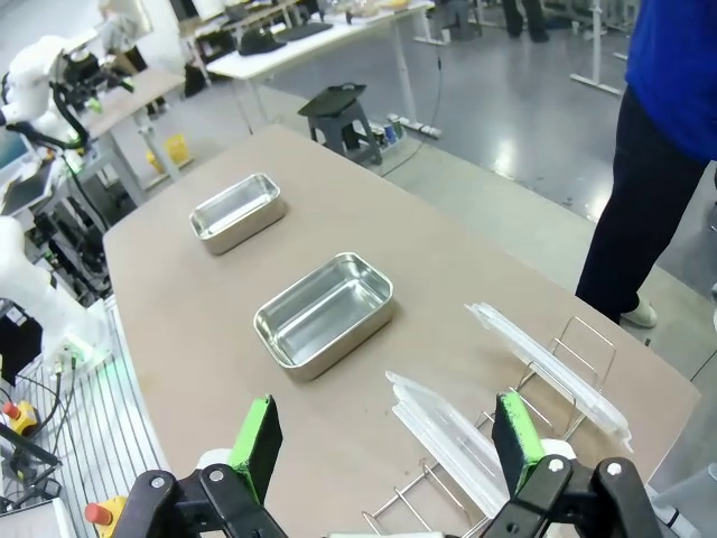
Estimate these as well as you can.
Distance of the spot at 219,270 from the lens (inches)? 29.1 inches
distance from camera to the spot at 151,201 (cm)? 100.2 centimeters
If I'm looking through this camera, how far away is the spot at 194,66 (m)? 4.342 meters
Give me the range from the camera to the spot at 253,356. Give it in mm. 592 millimeters
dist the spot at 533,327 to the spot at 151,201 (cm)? 98.0 centimeters
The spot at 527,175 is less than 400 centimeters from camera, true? Yes
